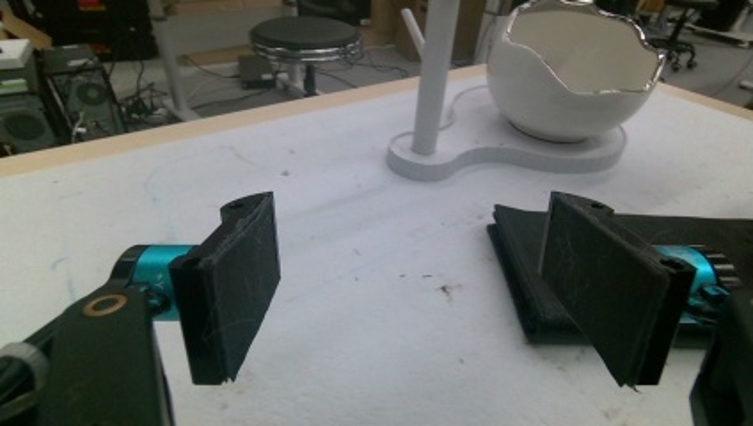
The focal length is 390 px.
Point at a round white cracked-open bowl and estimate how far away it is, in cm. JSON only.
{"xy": [574, 68], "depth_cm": 36.5}
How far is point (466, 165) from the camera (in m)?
0.33
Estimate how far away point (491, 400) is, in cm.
17.1
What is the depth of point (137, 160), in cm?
30.5
